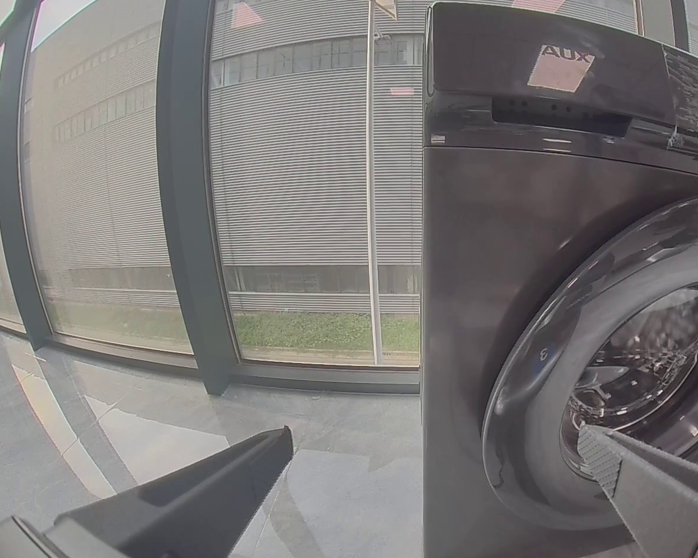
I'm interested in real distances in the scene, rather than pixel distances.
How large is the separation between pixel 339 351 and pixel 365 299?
0.227 metres

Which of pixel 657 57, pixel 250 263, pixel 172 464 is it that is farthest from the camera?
pixel 250 263

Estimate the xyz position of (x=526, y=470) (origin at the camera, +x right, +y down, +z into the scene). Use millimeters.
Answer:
(174, 205, 250)

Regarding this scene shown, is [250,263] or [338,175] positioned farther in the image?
[250,263]

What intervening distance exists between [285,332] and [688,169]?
44.29 inches

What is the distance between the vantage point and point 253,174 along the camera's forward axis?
0.959 m

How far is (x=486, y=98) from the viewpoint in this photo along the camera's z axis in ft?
0.602

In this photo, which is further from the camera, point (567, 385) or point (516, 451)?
point (516, 451)

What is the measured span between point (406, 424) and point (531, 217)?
805 millimetres

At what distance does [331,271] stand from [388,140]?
1.428 feet

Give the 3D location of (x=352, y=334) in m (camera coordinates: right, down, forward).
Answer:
(0.008, 0.189, 1.045)

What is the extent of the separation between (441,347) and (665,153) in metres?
0.268

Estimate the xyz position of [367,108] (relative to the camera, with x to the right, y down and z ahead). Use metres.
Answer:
(0.035, -0.487, 0.811)

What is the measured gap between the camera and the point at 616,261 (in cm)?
18.2

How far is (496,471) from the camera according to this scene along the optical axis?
0.257 m

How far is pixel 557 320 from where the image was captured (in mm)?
199

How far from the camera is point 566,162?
0.186 m

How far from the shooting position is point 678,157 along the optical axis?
15.0cm

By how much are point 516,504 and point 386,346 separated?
2.497 ft

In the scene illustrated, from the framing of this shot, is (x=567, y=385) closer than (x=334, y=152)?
Yes

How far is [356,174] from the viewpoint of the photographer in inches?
34.69

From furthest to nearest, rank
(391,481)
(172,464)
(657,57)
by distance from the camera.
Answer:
(172,464) → (391,481) → (657,57)

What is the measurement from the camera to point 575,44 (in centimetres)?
15.5
